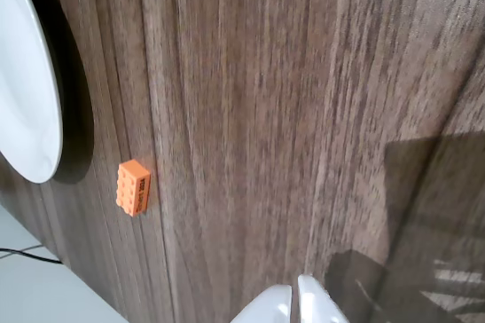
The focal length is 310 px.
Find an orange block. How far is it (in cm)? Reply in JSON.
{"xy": [133, 182], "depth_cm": 19.9}
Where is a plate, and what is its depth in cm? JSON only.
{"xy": [30, 108], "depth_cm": 26.8}
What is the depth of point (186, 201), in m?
0.19
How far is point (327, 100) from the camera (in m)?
0.12
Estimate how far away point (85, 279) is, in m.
0.36
